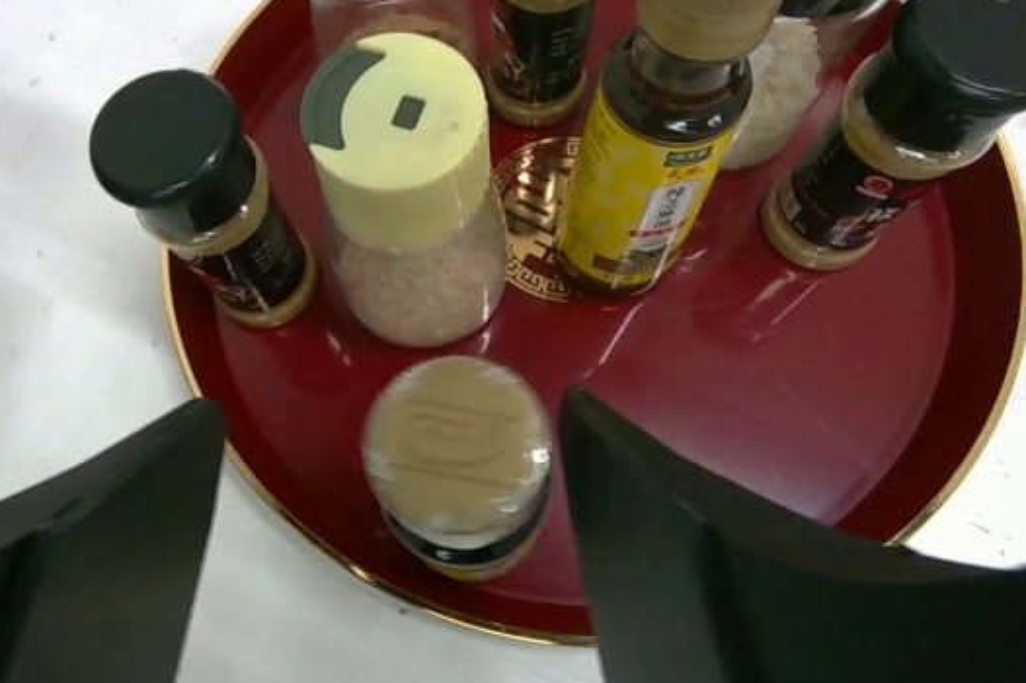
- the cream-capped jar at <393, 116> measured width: 43 mm
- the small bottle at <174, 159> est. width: 37 mm
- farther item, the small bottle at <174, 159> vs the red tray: the red tray
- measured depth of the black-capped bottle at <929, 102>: 192 mm
